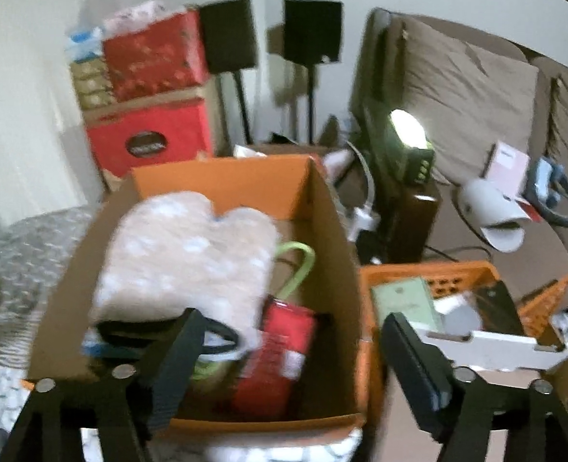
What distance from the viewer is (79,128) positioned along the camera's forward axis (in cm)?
68.4

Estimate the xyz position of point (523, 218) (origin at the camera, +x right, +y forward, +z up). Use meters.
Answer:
(0.578, 0.547, 0.031)

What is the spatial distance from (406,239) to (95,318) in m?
0.50

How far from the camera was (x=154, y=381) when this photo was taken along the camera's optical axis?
6.7 cm

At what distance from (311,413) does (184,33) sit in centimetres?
79.7

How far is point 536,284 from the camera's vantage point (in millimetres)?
511

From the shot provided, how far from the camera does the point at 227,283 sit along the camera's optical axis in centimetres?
22.7

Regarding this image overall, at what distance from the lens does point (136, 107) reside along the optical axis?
2.259 feet

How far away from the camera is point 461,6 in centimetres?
74.7

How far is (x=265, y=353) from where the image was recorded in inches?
8.30

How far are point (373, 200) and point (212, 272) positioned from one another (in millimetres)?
453

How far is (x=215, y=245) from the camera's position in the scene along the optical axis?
0.894 ft

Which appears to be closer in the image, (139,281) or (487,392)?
(487,392)

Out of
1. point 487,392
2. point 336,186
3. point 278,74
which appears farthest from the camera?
point 278,74

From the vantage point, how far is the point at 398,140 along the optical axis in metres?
0.51

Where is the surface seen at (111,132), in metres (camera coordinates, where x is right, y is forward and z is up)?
(-0.447, 0.646, 0.255)

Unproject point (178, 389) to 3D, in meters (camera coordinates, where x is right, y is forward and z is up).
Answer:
(-0.033, 0.079, -0.049)

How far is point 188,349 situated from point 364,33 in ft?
3.81

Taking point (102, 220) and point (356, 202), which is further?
point (356, 202)

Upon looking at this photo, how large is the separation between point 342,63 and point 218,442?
3.809ft

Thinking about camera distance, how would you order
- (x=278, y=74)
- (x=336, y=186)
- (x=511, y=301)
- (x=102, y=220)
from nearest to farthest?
(x=102, y=220) → (x=511, y=301) → (x=336, y=186) → (x=278, y=74)

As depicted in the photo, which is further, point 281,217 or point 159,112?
point 159,112

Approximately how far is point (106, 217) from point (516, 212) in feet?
2.57
